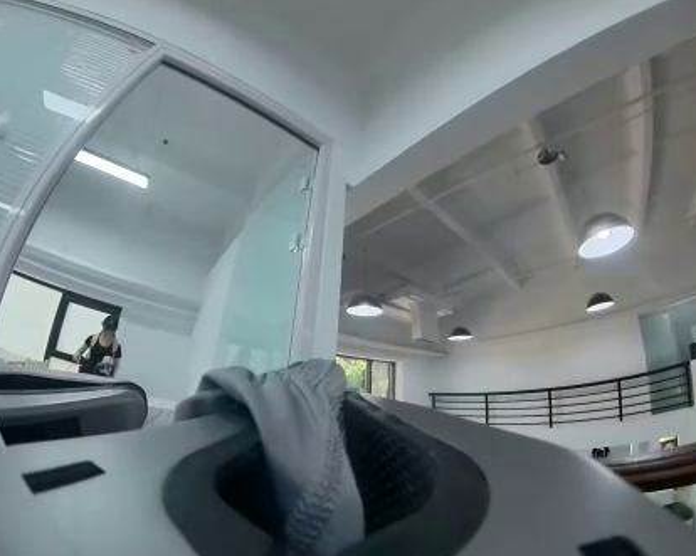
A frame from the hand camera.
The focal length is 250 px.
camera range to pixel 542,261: 423 centimetres
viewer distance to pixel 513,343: 478 centimetres
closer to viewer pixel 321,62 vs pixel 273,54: pixel 273,54
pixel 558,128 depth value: 202 centimetres
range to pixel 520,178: 273 centimetres
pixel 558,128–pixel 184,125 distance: 388 centimetres
